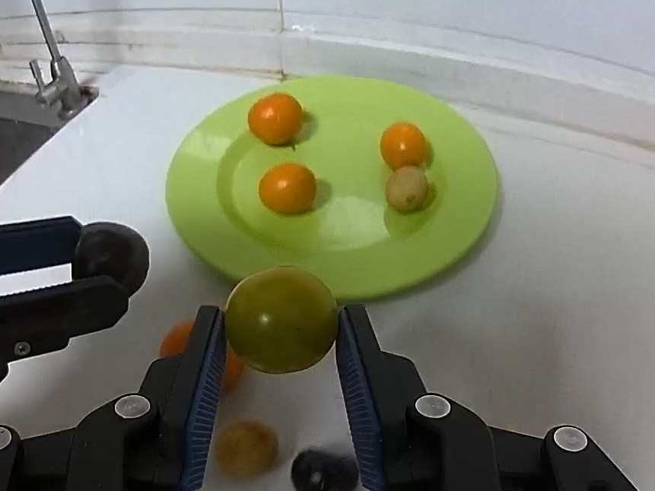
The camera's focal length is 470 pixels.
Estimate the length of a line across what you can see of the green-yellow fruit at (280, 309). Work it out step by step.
Real size ≈ 2.8 cm
Edges: (275, 267), (289, 373)
Size in the image = √((289 - 275)² + (373 - 267)²) = 107 px
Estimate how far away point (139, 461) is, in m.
0.068
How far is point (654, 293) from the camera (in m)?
0.216
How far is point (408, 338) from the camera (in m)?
0.225
